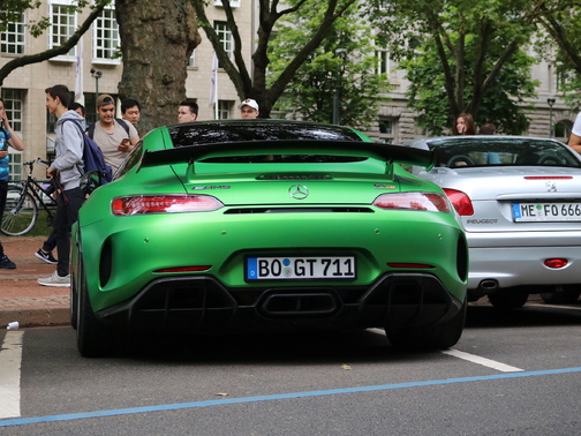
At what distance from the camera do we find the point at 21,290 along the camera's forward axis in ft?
35.5

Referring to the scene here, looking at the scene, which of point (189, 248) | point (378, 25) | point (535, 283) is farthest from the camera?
point (378, 25)

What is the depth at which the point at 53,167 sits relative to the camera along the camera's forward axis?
10.8 meters

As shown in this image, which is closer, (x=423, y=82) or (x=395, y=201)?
(x=395, y=201)

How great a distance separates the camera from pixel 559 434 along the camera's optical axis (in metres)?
4.62

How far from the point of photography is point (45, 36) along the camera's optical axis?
50593mm

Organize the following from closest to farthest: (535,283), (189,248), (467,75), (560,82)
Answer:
(189,248) → (535,283) → (467,75) → (560,82)

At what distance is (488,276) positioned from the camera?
832 centimetres

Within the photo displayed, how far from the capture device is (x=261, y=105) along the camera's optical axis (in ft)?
89.8

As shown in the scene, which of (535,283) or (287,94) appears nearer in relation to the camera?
(535,283)

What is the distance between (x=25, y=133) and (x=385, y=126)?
18.7 m

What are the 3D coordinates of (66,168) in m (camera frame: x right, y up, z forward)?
(-2.00, 0.44, 10.72)

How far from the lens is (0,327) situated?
883cm

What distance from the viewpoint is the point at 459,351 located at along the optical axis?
23.8 ft

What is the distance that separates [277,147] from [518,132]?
4280 cm

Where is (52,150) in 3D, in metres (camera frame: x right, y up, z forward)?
(-9.82, 2.78, 49.64)

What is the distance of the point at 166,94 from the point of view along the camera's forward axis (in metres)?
13.3

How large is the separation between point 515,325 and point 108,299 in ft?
12.3

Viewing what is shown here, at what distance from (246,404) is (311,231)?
118cm

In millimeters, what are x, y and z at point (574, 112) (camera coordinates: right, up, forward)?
(14087, 5230, 59981)

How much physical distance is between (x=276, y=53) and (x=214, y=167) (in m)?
40.7

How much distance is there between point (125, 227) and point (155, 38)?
7213 millimetres

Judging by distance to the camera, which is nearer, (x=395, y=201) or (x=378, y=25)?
(x=395, y=201)
